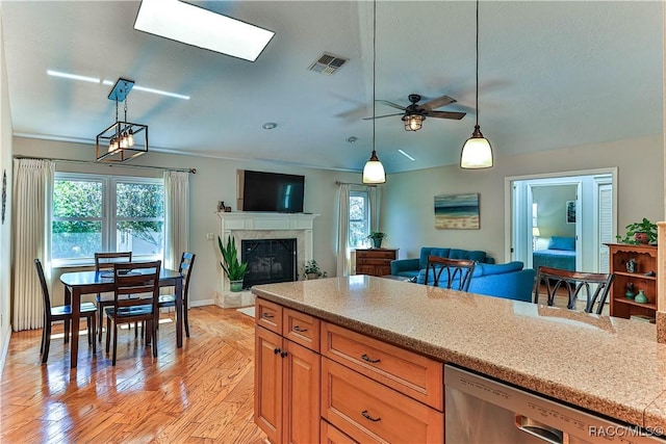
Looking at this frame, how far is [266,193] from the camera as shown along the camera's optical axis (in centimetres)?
662

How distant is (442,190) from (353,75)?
364 centimetres

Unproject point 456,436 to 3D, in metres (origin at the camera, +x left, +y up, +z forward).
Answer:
(-0.38, -0.66, 1.15)

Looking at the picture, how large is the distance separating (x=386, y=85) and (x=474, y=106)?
4.11ft

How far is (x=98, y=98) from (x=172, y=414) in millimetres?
3350

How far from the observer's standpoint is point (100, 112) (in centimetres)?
439

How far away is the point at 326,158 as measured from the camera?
273 inches

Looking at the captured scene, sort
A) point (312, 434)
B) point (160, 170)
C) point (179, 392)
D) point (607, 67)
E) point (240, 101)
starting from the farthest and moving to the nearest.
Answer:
1. point (160, 170)
2. point (240, 101)
3. point (607, 67)
4. point (179, 392)
5. point (312, 434)

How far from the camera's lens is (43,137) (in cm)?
479

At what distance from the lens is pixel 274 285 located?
94.3 inches

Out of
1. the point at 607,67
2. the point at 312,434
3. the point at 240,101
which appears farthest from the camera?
the point at 240,101

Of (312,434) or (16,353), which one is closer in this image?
(312,434)

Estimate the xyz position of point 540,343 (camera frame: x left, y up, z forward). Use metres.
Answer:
(-0.70, -0.41, 1.25)

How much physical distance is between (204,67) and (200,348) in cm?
292

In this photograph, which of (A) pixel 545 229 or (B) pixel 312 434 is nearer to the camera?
(B) pixel 312 434

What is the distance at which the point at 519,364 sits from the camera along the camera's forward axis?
1.06 meters

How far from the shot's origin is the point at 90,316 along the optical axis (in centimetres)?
377

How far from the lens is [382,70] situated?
3.95m

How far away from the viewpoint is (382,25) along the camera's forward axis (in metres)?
3.35

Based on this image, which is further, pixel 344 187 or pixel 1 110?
pixel 344 187

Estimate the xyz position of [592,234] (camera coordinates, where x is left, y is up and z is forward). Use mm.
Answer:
(-4263, -205, 6121)

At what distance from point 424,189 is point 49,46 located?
599 cm

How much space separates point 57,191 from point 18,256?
93cm
